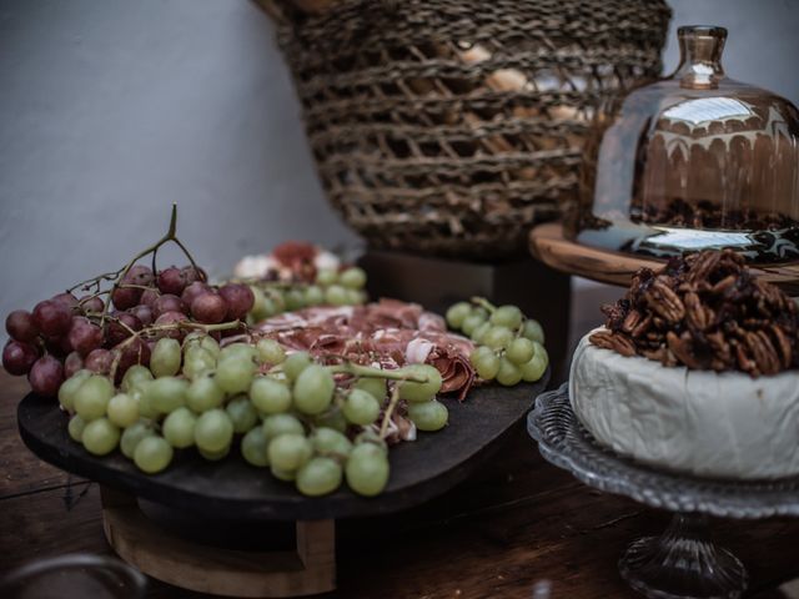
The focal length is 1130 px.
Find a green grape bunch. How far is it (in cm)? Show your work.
Position in the image: (501, 341)
Opposite edges: (456, 303), (542, 376)
Apparent size = sqrt((542 - 456)^2 + (376 - 303)^2) = 113 px
Physical size: about 6.9 cm
Distance from the camera = focal length * physical size / apparent size = 1130 * 6.9 / 113 = 69.0 cm
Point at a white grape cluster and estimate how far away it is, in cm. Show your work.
Position in the image: (254, 411)
Opposite edges: (59, 399), (445, 422)
Apparent size = sqrt((445 - 59)^2 + (422 - 399)^2) = 387 px
Physical size: about 18.7 cm
Distance from the camera = focal length * physical size / apparent size = 1130 * 18.7 / 387 = 54.6 cm
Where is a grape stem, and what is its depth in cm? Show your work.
Position in the image: (390, 412)
Opposite edges: (381, 438), (398, 386)
Apparent size = sqrt((398 - 381)^2 + (438 - 386)^2) = 55 px
Physical size: about 2.7 cm
Distance from the camera = focal length * physical size / apparent size = 1130 * 2.7 / 55 = 55.5 cm
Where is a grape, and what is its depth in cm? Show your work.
Position in the image: (367, 469)
Opposite edges: (366, 443), (367, 496)
Apparent size = sqrt((367 - 366)^2 + (496 - 443)^2) = 53 px
Physical size: about 2.4 cm
Distance from the camera = focal length * physical size / apparent size = 1130 * 2.4 / 53 = 51.2 cm
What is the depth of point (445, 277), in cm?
95.5
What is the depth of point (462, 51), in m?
0.84
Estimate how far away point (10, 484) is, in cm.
66.5
